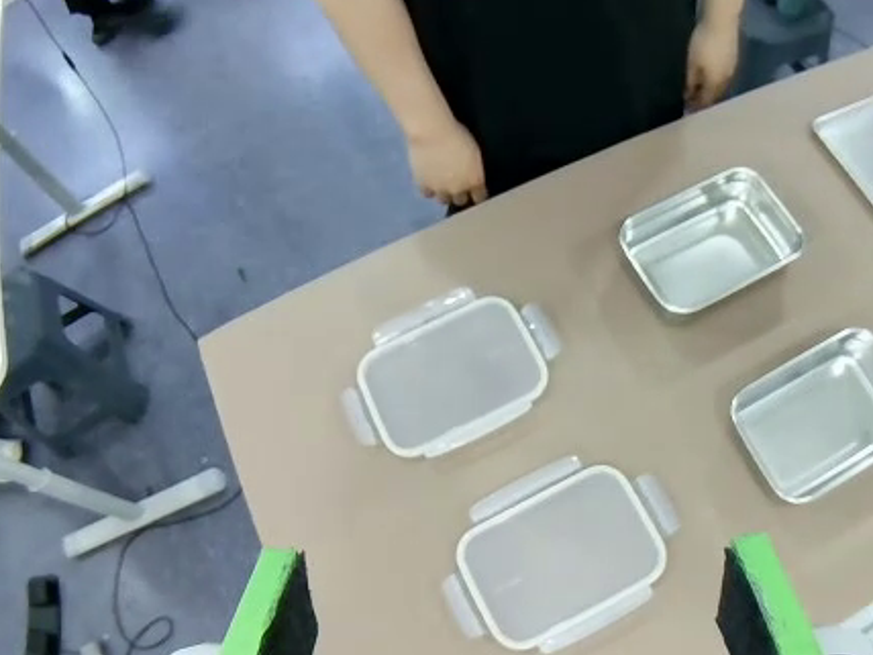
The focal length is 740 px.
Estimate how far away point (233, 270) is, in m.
1.886
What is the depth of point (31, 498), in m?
1.705
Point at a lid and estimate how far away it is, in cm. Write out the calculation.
Pixel: (574, 549)
Edge pixels: (472, 601), (645, 515)
Span in the image = sqrt((645 - 472)**2 + (601 - 515)**2) = 193 px
Real span ~ 19.1 cm
Distance = focal length * real span / span in the image = 740 * 19.1 / 193 = 73.2 cm
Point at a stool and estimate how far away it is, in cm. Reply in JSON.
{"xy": [90, 380], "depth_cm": 155.8}
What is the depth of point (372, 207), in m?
1.921
